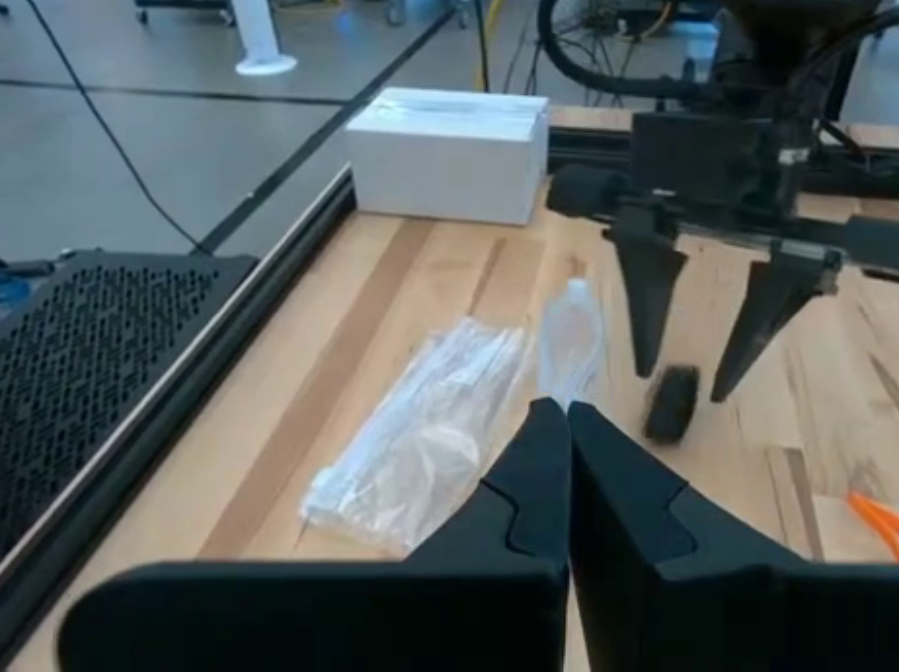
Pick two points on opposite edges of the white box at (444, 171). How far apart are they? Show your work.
Physical size ~ 11.5 cm
Endpoints: (442, 217), (450, 93)
Size in pixels = sqrt((450 - 442)**2 + (217 - 93)**2) = 124 px
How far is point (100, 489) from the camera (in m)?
0.324
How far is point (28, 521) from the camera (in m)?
0.492
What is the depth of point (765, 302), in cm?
28.8
